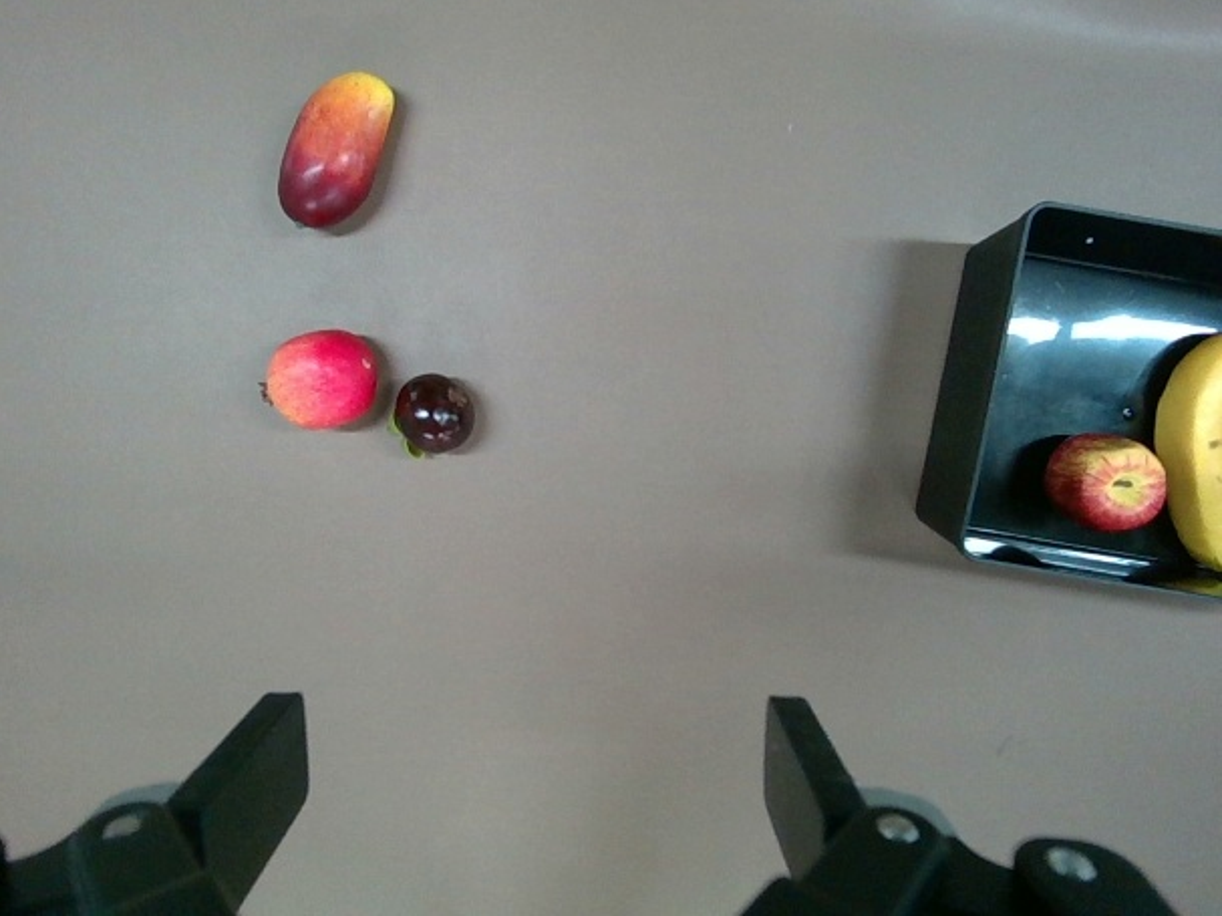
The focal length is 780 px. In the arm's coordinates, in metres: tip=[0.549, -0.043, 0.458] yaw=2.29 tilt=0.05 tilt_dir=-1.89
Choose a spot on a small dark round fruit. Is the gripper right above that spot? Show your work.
Small dark round fruit: at (431, 403)
Spot straight below the gripper: (587, 492)
Error right in the picture ≈ -0.111 m
Error up in the picture ≈ 0.073 m
Picture right, in the arm's axes = (cos(yaw), sin(yaw)) = (cos(2.29), sin(2.29)) = (-0.659, 0.752)
Picture up, in the arm's axes = (-sin(yaw), cos(yaw)) = (-0.752, -0.659)
Move = error right × picture right + error up × picture up = -0.111 × (-0.659, 0.752) + 0.073 × (-0.752, -0.659) = (0.018, -0.132) m
New position = tip + move = (0.549, -0.043) + (0.018, -0.132) = (0.567, -0.175) m
Distance to move = √(0.018² + (-0.132)²) = 0.133 m
Lined up (within 0.02 m)? 0.133 ≥ 0.02, so no
